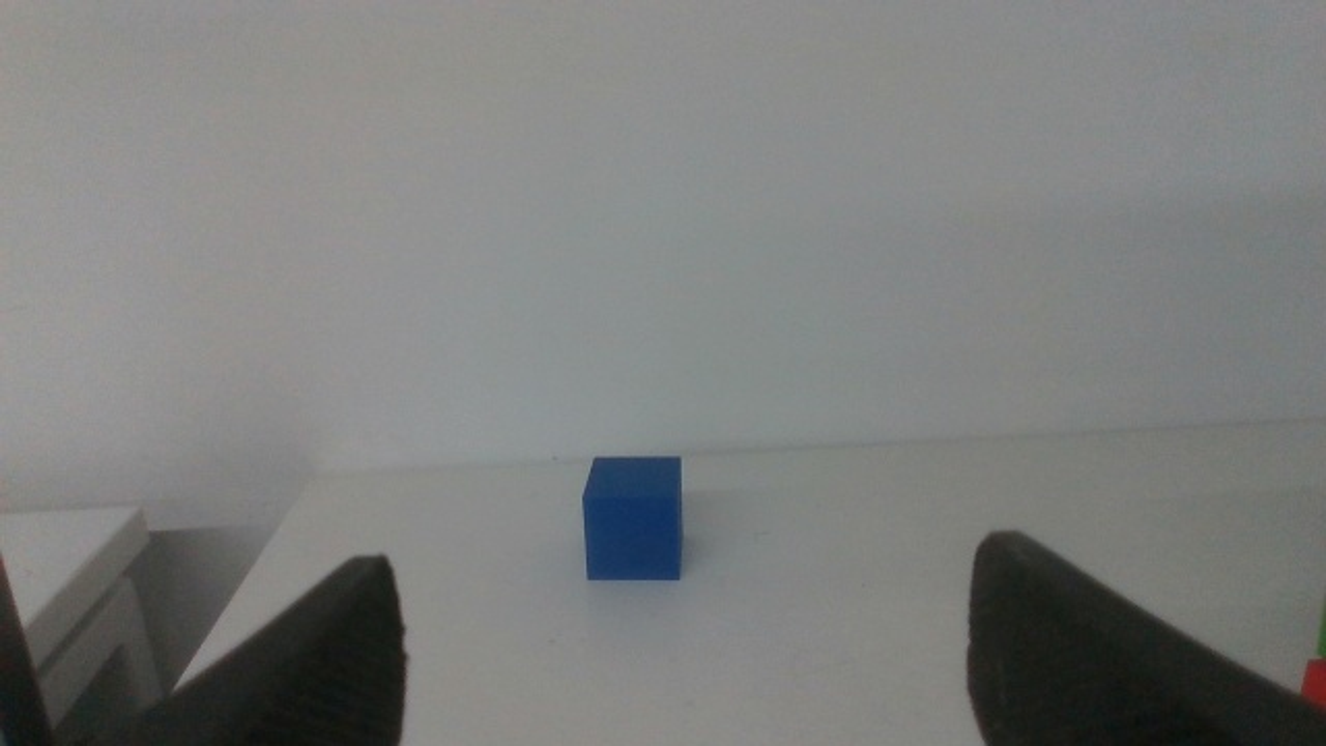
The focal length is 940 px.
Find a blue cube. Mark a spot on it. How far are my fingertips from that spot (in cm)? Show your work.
Where the fingertips would meet: pixel (693, 617), depth ≈ 11.9 cm
Blue cube: pixel (632, 488), depth ≈ 50.8 cm
Forward = object depth - fingertip depth = 50.8 - 11.9 = 38.9 cm
Right of the fingertips ≈ -2.0 cm
Down from the fingertips ≈ 3.1 cm
Straight-line distance = √(forward² + right² + down²) = √(38.9² + (-2.0)² + 3.1²) = 39.1 cm
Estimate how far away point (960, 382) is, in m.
0.662
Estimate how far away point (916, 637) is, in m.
0.462
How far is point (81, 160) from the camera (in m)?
0.590
